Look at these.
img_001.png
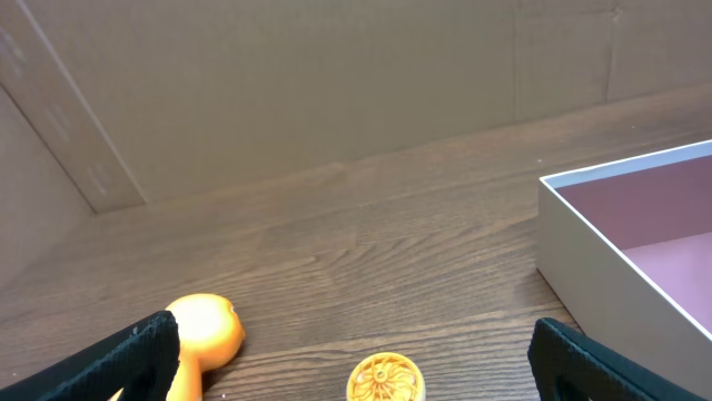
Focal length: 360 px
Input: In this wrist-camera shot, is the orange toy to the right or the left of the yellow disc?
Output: Left
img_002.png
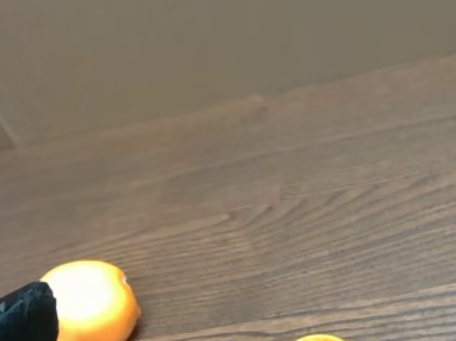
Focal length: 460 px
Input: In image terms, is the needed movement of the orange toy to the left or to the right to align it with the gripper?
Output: Right
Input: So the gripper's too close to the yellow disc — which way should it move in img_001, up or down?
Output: Up
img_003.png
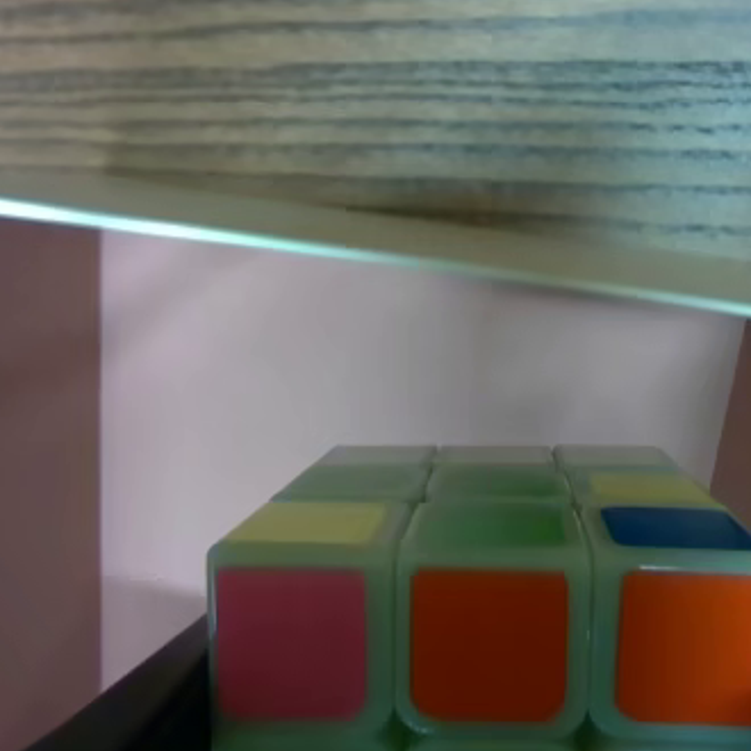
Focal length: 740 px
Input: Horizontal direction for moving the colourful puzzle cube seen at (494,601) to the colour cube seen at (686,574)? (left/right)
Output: Right
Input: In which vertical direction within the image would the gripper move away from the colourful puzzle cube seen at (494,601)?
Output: Down
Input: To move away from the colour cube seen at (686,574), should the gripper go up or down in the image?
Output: Down
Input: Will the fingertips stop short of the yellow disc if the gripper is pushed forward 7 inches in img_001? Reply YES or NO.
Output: NO
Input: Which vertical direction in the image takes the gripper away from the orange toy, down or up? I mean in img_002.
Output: Up
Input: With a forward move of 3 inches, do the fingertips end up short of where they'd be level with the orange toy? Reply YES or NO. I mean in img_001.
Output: YES
